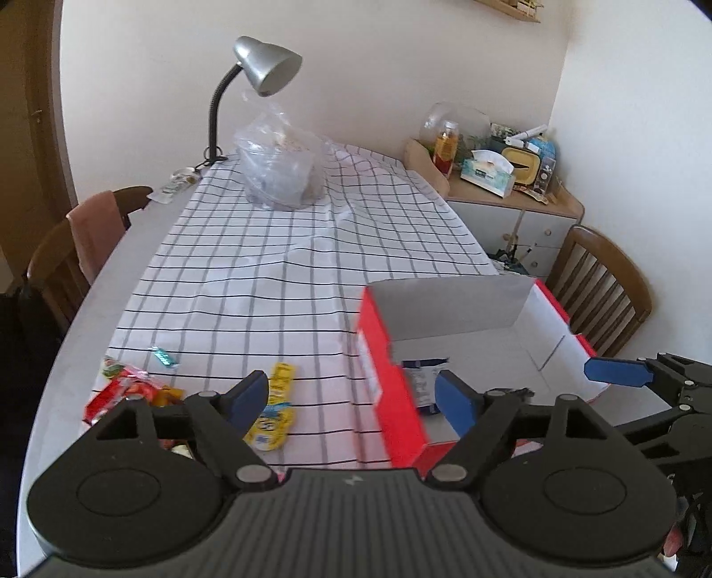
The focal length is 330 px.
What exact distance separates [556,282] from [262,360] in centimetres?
112.9

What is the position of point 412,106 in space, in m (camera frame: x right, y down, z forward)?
(0.208, -0.656, 1.006)

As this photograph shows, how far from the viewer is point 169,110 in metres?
0.845

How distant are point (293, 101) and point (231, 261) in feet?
2.202

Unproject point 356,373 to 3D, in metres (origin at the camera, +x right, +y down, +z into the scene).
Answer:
(0.005, 0.102, 0.433)

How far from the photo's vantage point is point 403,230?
74.0 centimetres

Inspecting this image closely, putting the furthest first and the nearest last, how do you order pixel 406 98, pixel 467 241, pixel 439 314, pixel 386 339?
pixel 406 98
pixel 467 241
pixel 439 314
pixel 386 339

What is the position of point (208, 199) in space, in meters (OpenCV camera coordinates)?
(-0.361, -0.242, 0.756)

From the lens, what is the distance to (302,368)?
42.7 cm

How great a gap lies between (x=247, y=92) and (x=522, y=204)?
881mm

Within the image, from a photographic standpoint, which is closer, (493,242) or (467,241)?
(467,241)

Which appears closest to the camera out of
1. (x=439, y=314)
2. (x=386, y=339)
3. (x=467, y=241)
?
(x=386, y=339)

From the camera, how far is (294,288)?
1.785 ft

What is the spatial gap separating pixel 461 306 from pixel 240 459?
17.57 inches

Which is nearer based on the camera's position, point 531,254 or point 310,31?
point 310,31

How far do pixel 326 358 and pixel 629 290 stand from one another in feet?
3.106

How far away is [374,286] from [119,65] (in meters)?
1.117

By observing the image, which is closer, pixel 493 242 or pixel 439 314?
pixel 439 314

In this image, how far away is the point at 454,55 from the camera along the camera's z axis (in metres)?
0.891

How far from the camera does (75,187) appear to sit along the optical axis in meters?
0.898

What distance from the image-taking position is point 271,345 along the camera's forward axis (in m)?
0.448

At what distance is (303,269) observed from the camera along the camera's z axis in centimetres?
57.4

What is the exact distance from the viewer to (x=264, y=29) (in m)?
0.752
